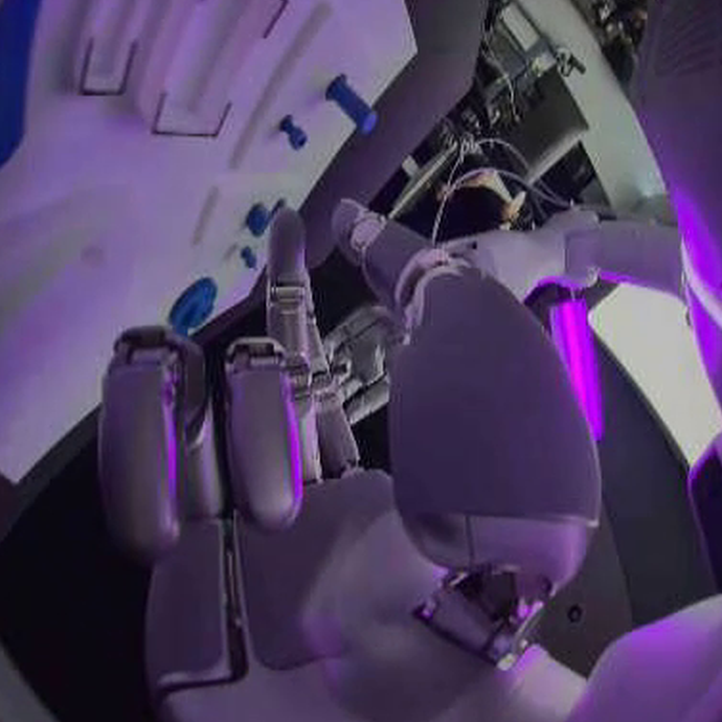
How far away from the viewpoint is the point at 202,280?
0.770ft

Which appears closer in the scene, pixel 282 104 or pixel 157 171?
pixel 157 171

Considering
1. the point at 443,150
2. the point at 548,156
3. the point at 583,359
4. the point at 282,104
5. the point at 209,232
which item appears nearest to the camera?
the point at 282,104

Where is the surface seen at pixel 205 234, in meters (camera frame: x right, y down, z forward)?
(-0.134, -0.083, 0.186)

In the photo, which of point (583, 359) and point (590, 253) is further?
point (583, 359)

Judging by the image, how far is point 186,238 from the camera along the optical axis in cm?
16.8

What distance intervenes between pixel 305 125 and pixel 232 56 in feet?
0.35

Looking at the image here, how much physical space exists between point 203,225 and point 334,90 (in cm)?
13.4

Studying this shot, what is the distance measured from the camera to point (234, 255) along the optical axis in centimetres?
25.9

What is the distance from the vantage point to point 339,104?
0.506 feet

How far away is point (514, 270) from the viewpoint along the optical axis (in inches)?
13.78

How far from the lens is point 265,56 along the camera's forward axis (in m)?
0.09

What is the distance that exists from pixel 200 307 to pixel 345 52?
0.792ft

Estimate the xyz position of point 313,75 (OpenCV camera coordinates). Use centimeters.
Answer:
(-3.4, -15.7, 13.2)

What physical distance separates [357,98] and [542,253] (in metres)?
0.38

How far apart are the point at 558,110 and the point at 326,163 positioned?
1.42m

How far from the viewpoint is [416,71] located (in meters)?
0.23

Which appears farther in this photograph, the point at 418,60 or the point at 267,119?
the point at 418,60

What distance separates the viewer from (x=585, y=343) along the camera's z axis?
61.3 centimetres

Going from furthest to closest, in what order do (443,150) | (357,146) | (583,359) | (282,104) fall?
(443,150), (583,359), (357,146), (282,104)

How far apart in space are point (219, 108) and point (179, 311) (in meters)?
0.19

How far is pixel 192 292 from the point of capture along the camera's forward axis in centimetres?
22.7

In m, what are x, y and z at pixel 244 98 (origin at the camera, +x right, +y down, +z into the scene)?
(-0.069, -0.118, 0.107)
